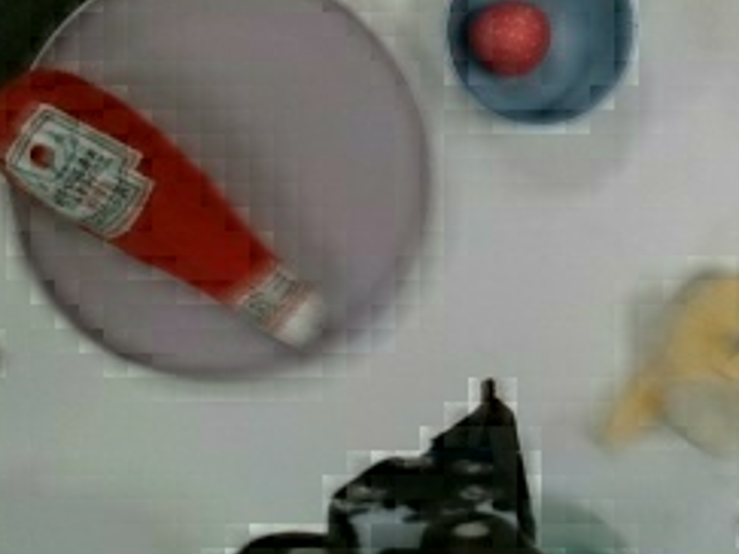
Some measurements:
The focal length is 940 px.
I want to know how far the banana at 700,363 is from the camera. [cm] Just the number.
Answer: 57.4
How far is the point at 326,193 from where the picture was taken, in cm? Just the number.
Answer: 59.7
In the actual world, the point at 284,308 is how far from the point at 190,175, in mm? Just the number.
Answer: 97
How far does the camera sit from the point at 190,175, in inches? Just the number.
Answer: 22.5
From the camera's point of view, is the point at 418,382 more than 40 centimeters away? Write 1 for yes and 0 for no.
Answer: 1
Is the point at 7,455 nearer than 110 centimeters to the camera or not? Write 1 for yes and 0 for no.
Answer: 1
